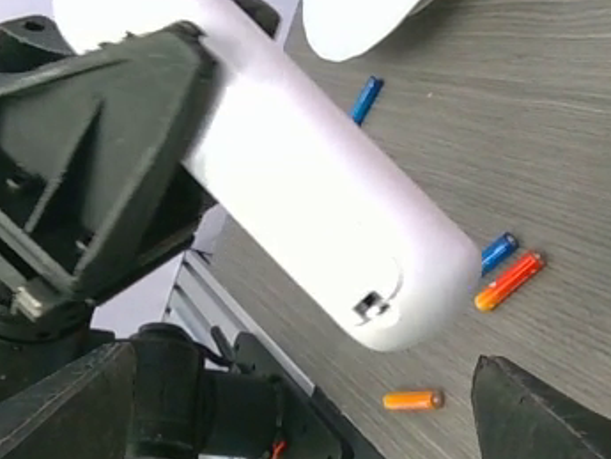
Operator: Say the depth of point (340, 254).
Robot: Approx. 17.3 cm.
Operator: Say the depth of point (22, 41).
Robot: Approx. 24.5 cm.
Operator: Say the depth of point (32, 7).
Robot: Approx. 65.1 cm.
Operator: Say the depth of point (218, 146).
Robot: Approx. 18.0 cm.
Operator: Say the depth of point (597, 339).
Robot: Approx. 30.4 cm.
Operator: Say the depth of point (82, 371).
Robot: Approx. 12.5 cm.
